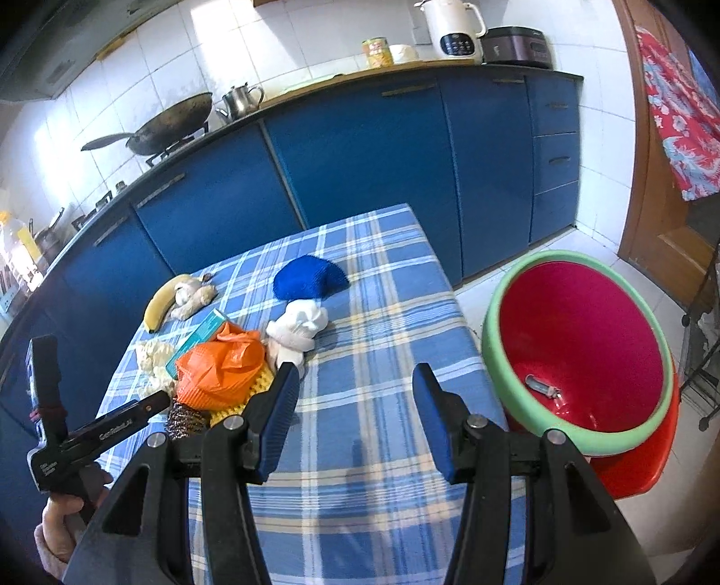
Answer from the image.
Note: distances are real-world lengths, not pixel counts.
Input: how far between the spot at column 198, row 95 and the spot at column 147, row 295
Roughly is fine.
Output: approx 60 cm
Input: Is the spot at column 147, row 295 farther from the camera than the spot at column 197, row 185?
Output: Yes.
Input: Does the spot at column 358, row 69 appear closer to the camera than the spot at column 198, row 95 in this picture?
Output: No.
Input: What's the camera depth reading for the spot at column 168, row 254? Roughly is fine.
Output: About 60 cm from the camera.
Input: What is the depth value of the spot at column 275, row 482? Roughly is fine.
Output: The depth is 17 cm.
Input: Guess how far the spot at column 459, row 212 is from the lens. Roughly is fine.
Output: I'd say 82 cm.
